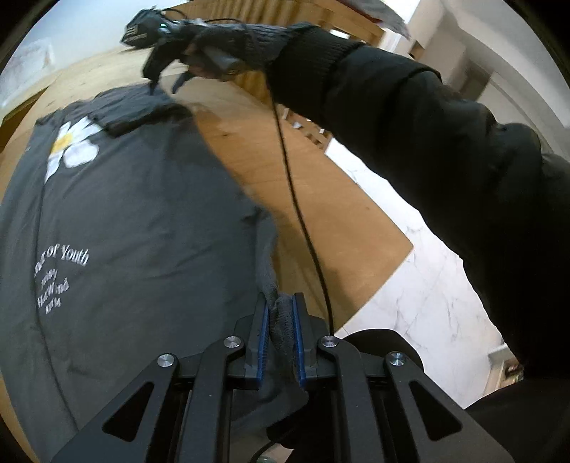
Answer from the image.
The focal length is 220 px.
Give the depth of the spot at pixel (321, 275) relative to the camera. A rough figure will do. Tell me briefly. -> I'd say 205 millimeters.
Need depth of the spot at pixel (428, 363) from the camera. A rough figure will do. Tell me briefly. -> It's 659 millimeters away.
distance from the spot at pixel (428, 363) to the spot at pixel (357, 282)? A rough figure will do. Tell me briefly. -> 837 millimeters
